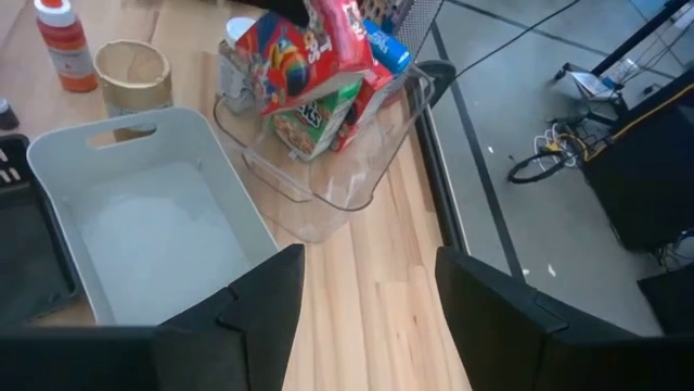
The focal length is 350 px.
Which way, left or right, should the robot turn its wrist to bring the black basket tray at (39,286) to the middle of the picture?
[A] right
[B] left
B
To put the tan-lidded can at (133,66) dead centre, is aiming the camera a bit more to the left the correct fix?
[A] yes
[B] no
A
